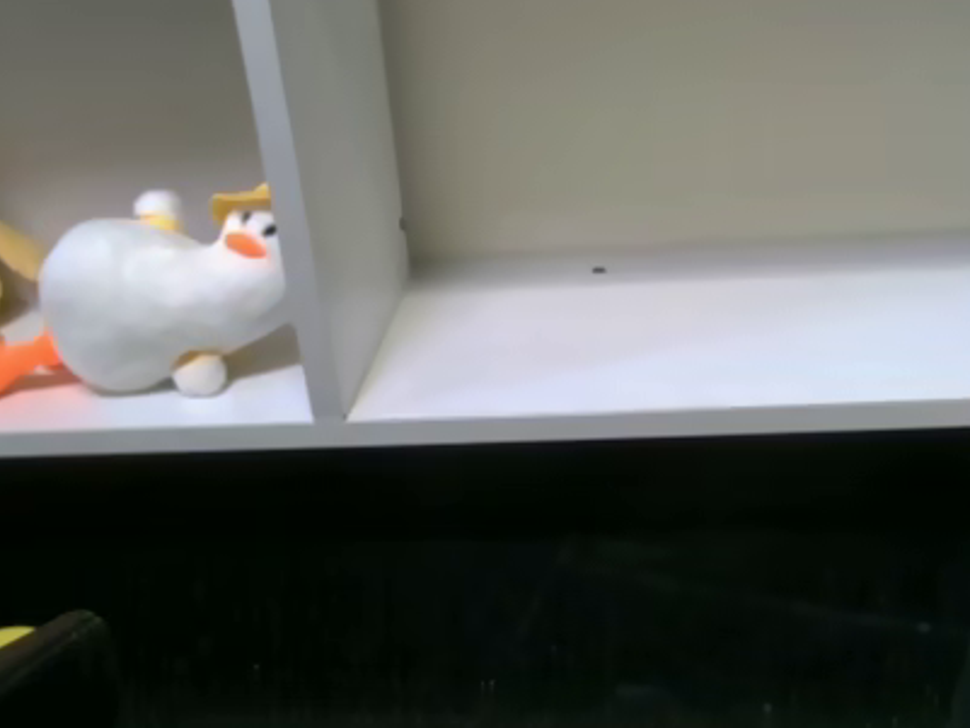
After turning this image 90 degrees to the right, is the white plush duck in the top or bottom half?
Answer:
Top.
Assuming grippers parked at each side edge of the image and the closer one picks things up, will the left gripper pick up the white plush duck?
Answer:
Yes.
